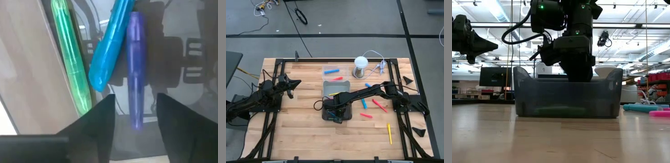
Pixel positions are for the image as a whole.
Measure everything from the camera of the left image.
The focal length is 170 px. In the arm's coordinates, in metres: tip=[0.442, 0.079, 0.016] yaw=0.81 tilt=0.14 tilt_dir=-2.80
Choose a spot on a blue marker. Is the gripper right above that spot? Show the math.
Blue marker: at (112, 35)
Where the gripper would land: (138, 97)
Offset right in the image ≈ -0.018 m
Offset up in the image ≈ 0.041 m
Image right, in the arm's axes = (cos(yaw), sin(yaw)) = (cos(0.81), sin(0.81)) = (0.689, 0.724)
Image up, in the arm's axes = (-sin(yaw), cos(yaw)) = (-0.724, 0.689)
Move = offset right * image right + offset up * image up = -0.018 * (0.689, 0.724) + 0.041 * (-0.724, 0.689) = (-0.042, 0.015) m
New position = tip + move = (0.442, 0.079) + (-0.042, 0.015) = (0.400, 0.094) m
Distance to move = sqrt((-0.042)^2 + 0.015^2) = 0.045 m
Lined up (within 0.02 m)? 0.045 >= 0.02, so no
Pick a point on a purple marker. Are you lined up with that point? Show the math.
Purple marker: at (135, 66)
Where the gripper would land: (138, 97)
Offset right in the image ≈ -0.002 m
Offset up in the image ≈ 0.021 m
Image right, in the arm's axes = (cos(yaw), sin(yaw)) = (cos(0.81), sin(0.81)) = (0.689, 0.724)
Image up, in the arm's axes = (-sin(yaw), cos(yaw)) = (-0.724, 0.689)
Move = offset right * image right + offset up * image up = -0.002 * (0.689, 0.724) + 0.021 * (-0.724, 0.689) = (-0.017, 0.013) m
New position = tip + move = (0.442, 0.079) + (-0.017, 0.013) = (0.425, 0.092) m
Distance to move = sqrt((-0.017)^2 + 0.013^2) = 0.021 m
Lined up (within 0.02 m)? 0.021 >= 0.02, so no
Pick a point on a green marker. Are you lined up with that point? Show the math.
Green marker: at (69, 61)
Where the gripper would land: (138, 97)
Offset right in the image ≈ -0.048 m
Offset up in the image ≈ 0.023 m
Image right, in the arm's axes = (cos(yaw), sin(yaw)) = (cos(0.81), sin(0.81)) = (0.689, 0.724)
Image up, in the arm's axes = (-sin(yaw), cos(yaw)) = (-0.724, 0.689)
Move = offset right * image right + offset up * image up = -0.048 * (0.689, 0.724) + 0.023 * (-0.724, 0.689) = (-0.050, -0.019) m
New position = tip + move = (0.442, 0.079) + (-0.050, -0.019) = (0.392, 0.060) m
Distance to move = sqrt((-0.050)^2 + (-0.019)^2) = 0.053 m
Lined up (within 0.02 m)? 0.053 >= 0.02, so no
